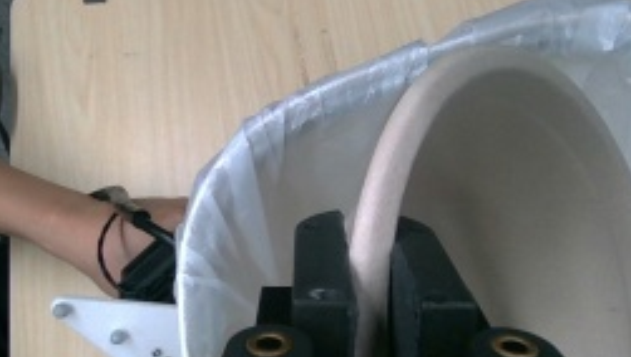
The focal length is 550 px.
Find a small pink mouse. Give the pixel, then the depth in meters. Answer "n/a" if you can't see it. n/a
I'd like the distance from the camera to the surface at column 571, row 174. 0.179 m
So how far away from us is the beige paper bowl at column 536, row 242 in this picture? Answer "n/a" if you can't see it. 0.184 m
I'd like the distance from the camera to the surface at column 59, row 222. 0.348 m
